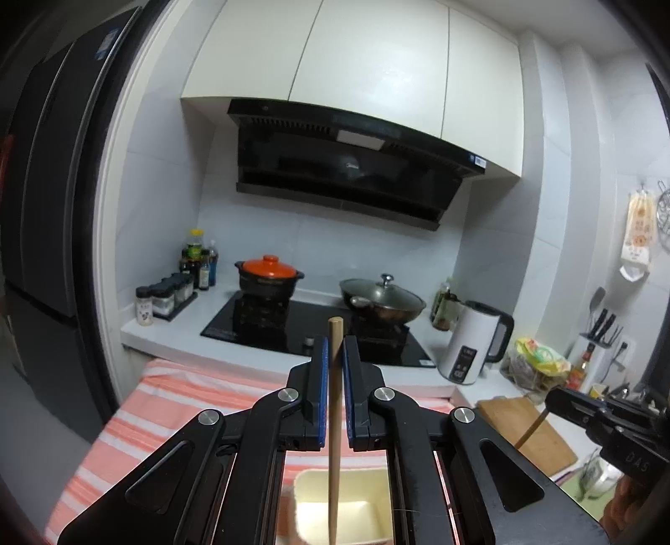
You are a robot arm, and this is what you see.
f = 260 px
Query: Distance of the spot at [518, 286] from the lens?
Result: 754 mm
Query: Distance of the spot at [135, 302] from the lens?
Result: 657 mm
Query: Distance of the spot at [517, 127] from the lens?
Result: 684 mm
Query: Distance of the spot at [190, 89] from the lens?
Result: 608 mm
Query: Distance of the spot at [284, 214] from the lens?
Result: 1143 mm
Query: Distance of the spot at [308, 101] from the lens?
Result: 657 mm
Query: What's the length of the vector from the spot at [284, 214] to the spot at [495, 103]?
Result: 1026 mm
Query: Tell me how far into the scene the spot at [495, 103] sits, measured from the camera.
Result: 658 mm
